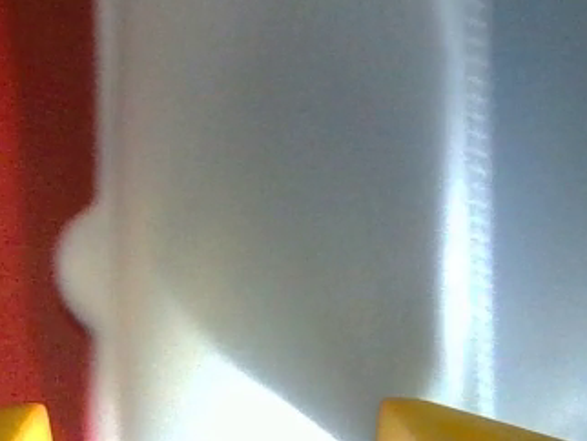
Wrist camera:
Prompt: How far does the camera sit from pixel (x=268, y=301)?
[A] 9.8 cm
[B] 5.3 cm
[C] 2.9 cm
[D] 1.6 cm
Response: A

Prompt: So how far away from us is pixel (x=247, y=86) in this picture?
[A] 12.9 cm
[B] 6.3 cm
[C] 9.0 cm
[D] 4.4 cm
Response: C

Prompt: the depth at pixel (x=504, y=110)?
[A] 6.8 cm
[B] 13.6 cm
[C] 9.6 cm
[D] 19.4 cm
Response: C

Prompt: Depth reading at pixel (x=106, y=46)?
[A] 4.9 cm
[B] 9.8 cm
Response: B

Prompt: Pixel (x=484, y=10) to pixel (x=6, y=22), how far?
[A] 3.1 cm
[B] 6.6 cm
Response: B

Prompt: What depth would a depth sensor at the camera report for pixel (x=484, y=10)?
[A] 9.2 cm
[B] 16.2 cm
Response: A

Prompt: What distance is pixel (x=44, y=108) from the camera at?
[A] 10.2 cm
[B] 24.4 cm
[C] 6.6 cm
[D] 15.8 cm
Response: A

